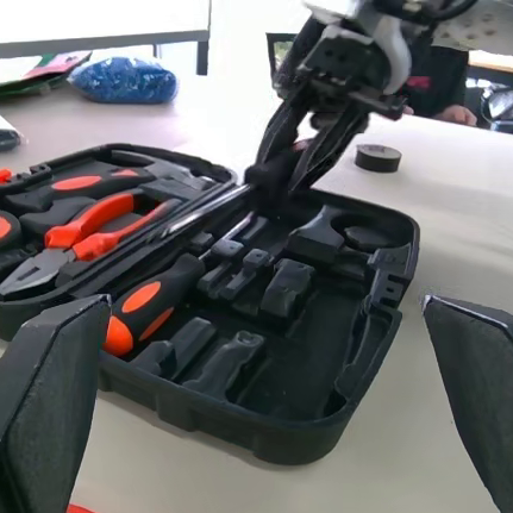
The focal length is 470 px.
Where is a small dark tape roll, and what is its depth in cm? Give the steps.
Pixel: (379, 157)
Opposite edges: (356, 154), (399, 162)
Size in pixels = √((399 − 356)² + (162 − 154)²) = 44 px
Physical size ≈ 4.8 cm
Distance from the camera = focal length × physical size / size in pixels = 470 × 4.8 / 44 = 51.3 cm
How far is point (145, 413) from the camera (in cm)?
20.7
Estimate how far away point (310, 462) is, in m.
0.19
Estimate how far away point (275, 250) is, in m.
0.31
